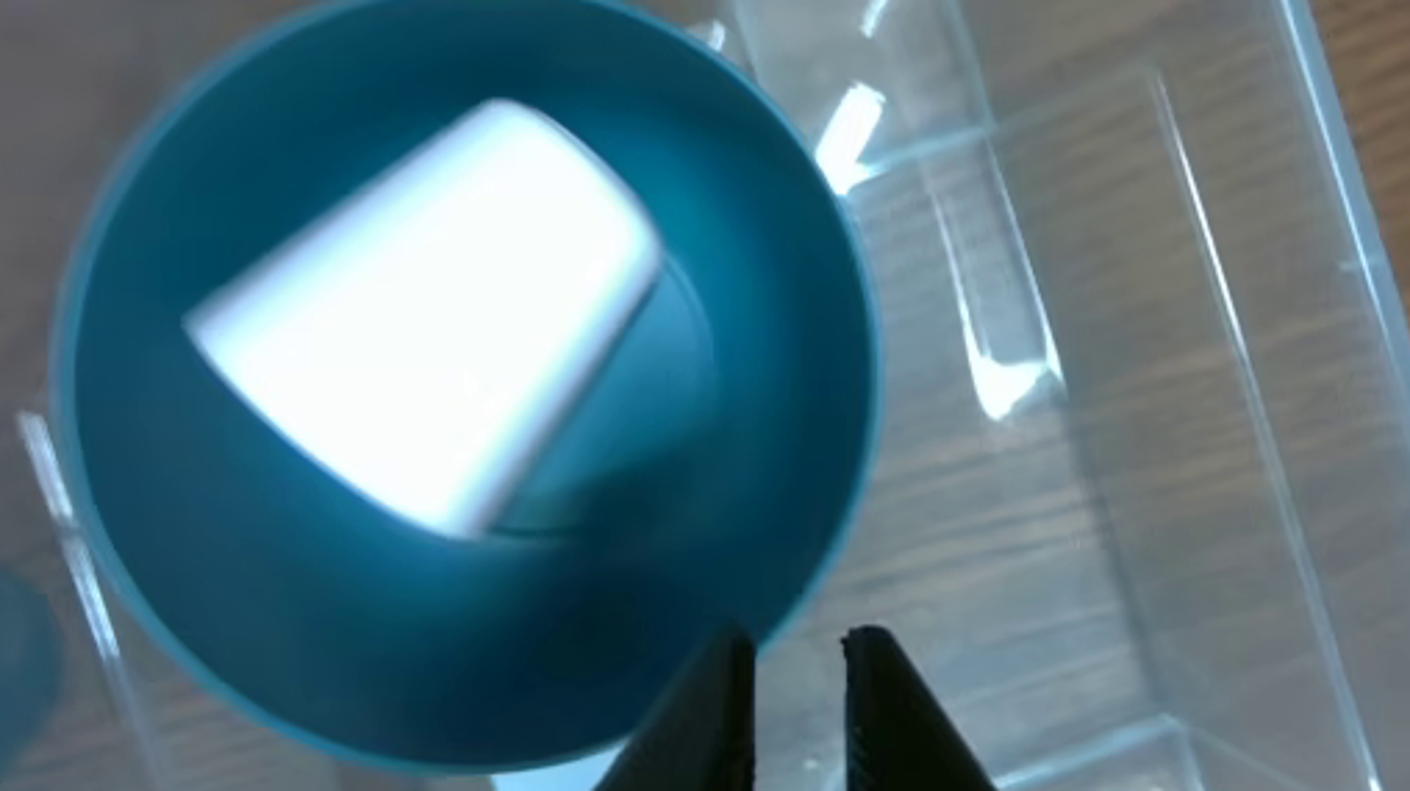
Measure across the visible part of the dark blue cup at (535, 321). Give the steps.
Real size ≈ 16.7 cm
Opposite edges: (126, 595), (802, 144)
Size in pixels = √((802 - 126)² + (595 - 144)²) = 813 px
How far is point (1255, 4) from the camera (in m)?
0.186
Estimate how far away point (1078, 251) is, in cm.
29.1
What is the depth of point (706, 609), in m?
0.234
